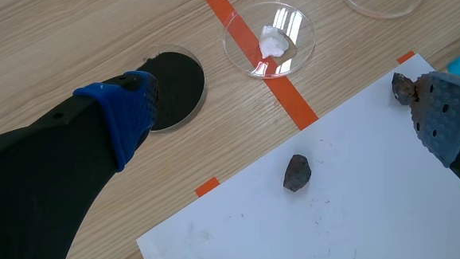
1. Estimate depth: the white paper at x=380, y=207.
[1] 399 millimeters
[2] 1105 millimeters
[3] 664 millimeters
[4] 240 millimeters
[4]
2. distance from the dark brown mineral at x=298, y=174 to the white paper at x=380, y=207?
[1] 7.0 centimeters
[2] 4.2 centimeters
[1]
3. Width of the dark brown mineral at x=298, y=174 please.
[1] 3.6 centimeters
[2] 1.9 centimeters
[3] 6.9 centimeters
[2]
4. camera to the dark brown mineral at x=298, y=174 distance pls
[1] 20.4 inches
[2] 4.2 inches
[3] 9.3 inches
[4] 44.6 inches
[3]
